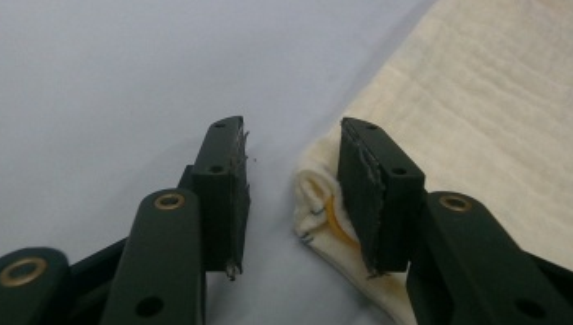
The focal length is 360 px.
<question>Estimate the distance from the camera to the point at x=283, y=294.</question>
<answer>9.6 centimetres.</answer>
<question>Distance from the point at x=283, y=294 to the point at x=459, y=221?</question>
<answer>5.1 centimetres.</answer>
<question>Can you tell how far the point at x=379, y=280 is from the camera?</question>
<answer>9.0 centimetres.</answer>
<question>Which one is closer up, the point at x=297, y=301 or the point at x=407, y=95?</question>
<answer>The point at x=297, y=301.</answer>
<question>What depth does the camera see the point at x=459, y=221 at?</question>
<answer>6.7 centimetres.</answer>
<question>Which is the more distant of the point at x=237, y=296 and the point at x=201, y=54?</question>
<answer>The point at x=201, y=54.</answer>
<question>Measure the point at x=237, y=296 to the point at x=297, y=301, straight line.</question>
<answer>1.6 centimetres.</answer>
